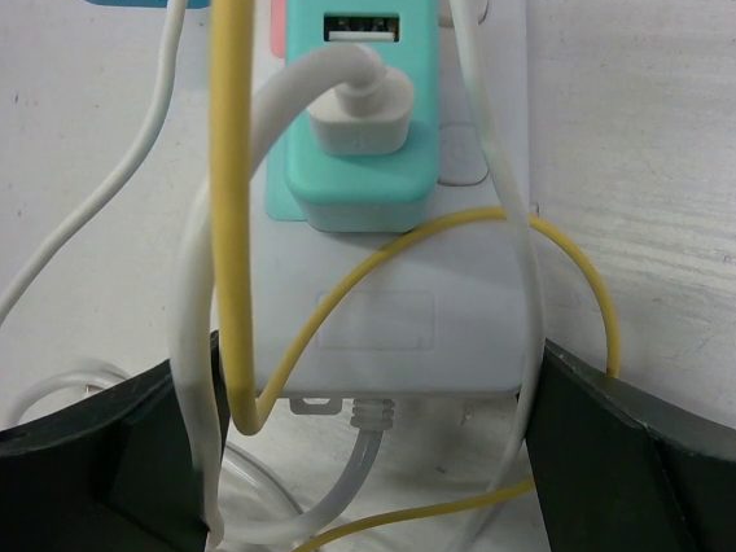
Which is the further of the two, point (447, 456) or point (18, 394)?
point (18, 394)

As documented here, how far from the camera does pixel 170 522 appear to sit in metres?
0.100

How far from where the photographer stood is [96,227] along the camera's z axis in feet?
0.806

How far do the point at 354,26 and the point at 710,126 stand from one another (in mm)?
102

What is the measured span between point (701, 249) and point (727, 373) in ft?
0.107

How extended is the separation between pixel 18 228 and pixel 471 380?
0.269 m

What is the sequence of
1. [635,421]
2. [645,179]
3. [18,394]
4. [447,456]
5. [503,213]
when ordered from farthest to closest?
[18,394] → [447,456] → [645,179] → [503,213] → [635,421]

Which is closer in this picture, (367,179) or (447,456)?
(367,179)

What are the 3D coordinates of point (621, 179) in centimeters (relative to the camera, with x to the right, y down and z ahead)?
(7.1, -2.7, 14.0)

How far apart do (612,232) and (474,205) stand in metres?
0.050

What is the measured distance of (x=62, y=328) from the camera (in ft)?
0.830

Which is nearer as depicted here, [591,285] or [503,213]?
[503,213]

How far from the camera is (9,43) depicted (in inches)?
11.47

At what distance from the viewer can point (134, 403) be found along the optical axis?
0.299 feet

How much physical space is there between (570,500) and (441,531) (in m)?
0.066

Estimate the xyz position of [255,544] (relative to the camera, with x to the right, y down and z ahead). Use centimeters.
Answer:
(-4.0, 9.6, 18.1)

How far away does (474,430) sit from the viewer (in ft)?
0.509

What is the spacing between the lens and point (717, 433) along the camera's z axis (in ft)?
0.243

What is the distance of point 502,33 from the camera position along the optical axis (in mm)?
131

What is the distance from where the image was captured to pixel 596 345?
141 millimetres

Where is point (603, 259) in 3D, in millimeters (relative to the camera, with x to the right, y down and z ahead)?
(66, -5, 141)

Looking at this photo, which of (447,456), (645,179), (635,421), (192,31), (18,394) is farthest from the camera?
(18,394)
